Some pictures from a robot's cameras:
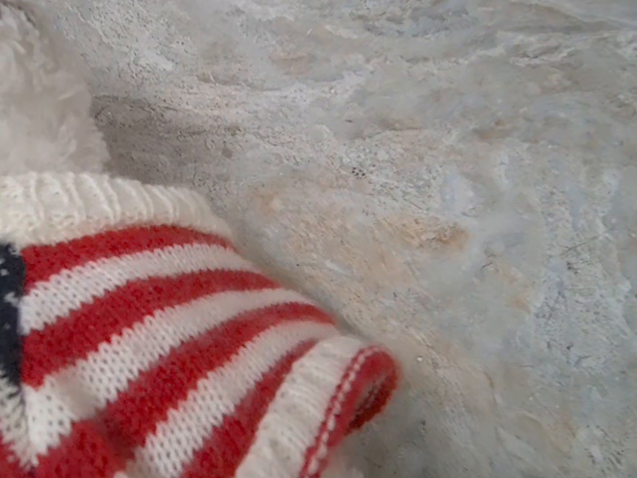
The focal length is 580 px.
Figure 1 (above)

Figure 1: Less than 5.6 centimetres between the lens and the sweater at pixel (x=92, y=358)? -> No.
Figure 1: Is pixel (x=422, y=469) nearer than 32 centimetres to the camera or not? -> Yes.
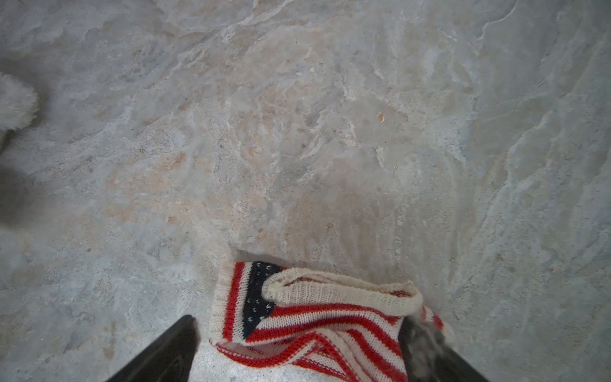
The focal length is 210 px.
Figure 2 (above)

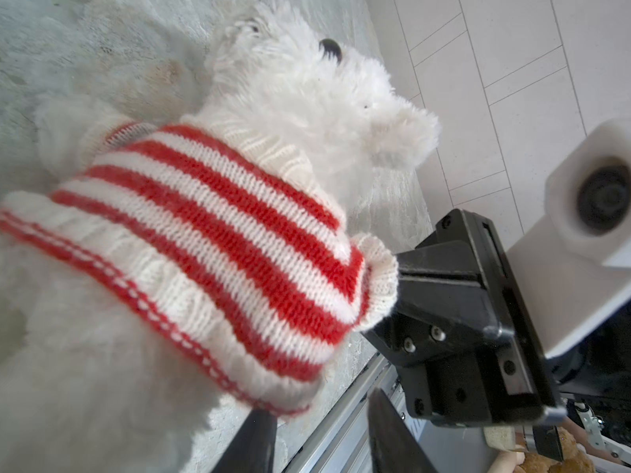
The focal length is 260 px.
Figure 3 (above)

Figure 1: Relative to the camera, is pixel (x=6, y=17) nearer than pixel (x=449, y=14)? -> Yes.
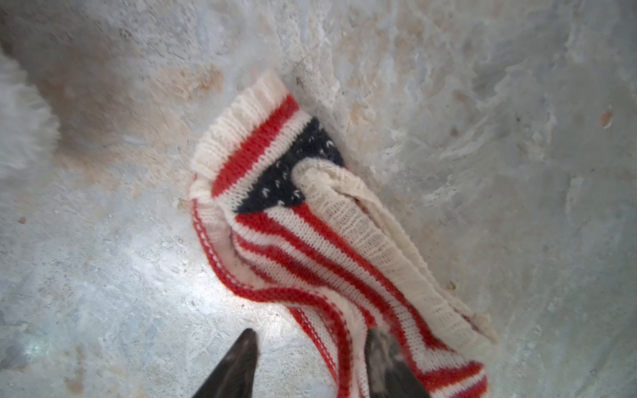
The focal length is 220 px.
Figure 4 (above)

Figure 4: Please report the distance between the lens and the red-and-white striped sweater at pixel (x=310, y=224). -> 11 centimetres.
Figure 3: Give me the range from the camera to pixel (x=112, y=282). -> 7 centimetres.
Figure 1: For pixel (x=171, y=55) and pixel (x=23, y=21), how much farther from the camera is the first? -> 15 centimetres.
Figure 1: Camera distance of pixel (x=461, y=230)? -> 27 centimetres.
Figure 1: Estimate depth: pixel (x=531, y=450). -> 22 centimetres.
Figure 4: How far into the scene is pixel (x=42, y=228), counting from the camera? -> 12 centimetres.
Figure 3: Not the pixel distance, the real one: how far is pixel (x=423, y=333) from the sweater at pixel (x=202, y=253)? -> 11 centimetres.
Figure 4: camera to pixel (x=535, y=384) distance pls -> 15 centimetres.
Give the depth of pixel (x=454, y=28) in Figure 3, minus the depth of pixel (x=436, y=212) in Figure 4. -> 48 centimetres.
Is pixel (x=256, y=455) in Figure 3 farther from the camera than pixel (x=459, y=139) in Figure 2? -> No.
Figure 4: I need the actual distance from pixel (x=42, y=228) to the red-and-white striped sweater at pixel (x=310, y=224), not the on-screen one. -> 15 centimetres.
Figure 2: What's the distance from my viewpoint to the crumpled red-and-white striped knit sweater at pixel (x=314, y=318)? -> 18 centimetres.
